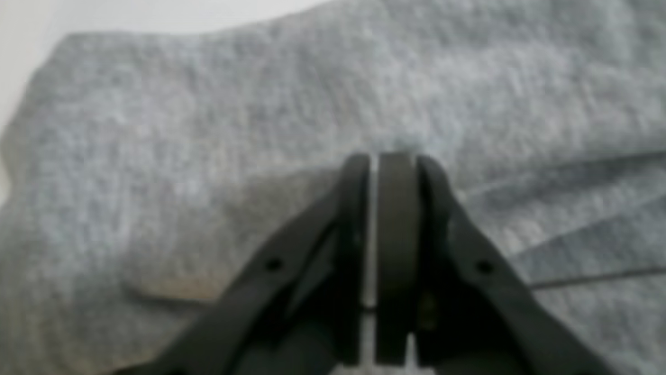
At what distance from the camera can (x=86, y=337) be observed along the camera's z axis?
5.27 inches

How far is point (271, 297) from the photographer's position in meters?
0.075

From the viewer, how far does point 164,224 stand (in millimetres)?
149

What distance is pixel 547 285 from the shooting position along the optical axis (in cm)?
11.6

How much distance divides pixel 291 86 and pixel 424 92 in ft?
0.134

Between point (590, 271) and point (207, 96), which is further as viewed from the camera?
point (207, 96)

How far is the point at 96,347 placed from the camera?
0.133 metres

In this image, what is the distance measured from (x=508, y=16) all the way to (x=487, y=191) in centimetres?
5.7

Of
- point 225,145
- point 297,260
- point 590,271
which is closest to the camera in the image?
point 297,260

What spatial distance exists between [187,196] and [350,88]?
2.29 inches

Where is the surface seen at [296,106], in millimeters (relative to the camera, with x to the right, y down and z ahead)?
(-11, -24, 152)

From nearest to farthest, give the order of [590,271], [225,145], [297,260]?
1. [297,260]
2. [590,271]
3. [225,145]

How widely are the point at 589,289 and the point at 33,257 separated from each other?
15.0 cm

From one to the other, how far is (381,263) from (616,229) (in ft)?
0.249

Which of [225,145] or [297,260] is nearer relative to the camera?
[297,260]

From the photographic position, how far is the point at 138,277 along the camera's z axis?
0.472ft

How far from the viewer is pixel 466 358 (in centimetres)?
7.9

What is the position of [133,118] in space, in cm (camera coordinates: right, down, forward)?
(-6.2, -2.1, 16.3)

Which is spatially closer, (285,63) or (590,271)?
(590,271)

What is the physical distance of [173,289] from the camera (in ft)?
0.459

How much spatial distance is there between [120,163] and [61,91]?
0.032 metres

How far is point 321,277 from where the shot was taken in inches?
3.29

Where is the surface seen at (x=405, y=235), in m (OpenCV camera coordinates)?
(0.014, 0.009, 0.092)
